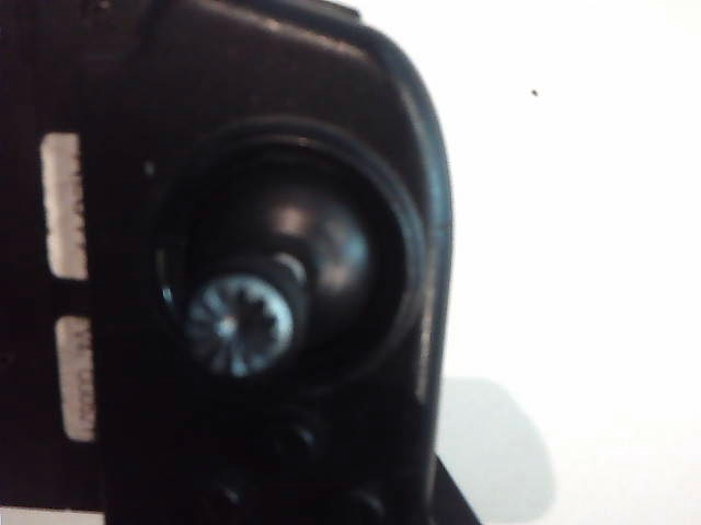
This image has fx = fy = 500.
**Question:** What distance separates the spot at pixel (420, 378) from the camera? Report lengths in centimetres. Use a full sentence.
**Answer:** The distance from the camera to the spot at pixel (420, 378) is 6.4 centimetres.

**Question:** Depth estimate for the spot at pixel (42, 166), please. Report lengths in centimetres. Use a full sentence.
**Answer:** The camera sees the spot at pixel (42, 166) at a depth of 6.5 centimetres.

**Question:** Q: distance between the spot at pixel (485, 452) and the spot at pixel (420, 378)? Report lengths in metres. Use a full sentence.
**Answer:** The actual distance between the spot at pixel (485, 452) and the spot at pixel (420, 378) is close to 0.058 metres.

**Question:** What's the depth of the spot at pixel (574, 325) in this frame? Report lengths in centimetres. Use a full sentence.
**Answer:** The spot at pixel (574, 325) appears at a camera distance of 10.0 centimetres.

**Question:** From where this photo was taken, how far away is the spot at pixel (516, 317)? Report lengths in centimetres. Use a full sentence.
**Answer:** The spot at pixel (516, 317) appears at a camera distance of 10.1 centimetres.

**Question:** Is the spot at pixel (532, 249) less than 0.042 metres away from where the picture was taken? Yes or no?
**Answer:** no

